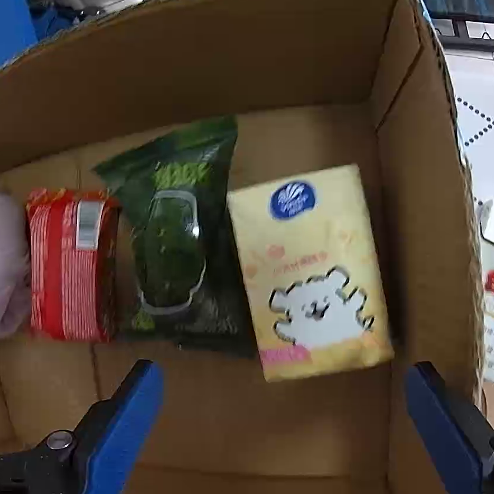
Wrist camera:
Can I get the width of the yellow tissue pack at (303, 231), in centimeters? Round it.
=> About 6 cm across.
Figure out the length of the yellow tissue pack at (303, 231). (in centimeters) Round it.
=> 9 cm.
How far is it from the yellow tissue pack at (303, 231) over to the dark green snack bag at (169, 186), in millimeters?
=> Approximately 70 mm.
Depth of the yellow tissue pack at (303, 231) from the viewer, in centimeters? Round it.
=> 16 cm.
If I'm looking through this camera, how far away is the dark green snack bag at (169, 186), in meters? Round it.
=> Close to 0.17 m.
